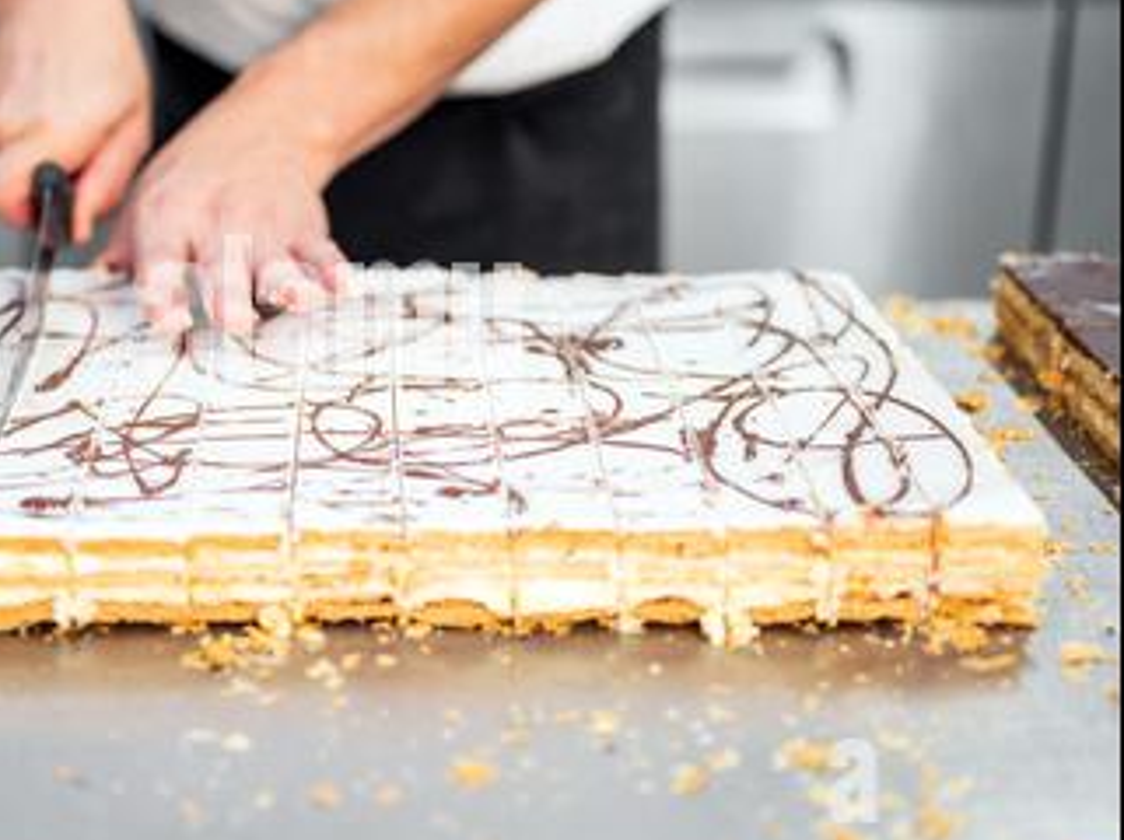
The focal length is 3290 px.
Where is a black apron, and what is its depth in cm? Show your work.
Position in the image: (495, 169)
Edges: (162, 141), (660, 183)
Apparent size = √((660 - 162)² + (183 - 141)²) = 500 px
Actual size ≈ 29.7 cm
Depth = focal length · actual size / apparent size = 3290 · 29.7 / 500 = 195.4 cm
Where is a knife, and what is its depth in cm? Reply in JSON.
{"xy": [36, 281], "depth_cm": 163.8}
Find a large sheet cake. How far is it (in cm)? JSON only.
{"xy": [390, 467], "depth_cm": 145.7}
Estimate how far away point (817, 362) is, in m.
1.570
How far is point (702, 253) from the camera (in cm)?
251.9
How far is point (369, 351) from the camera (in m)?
1.591
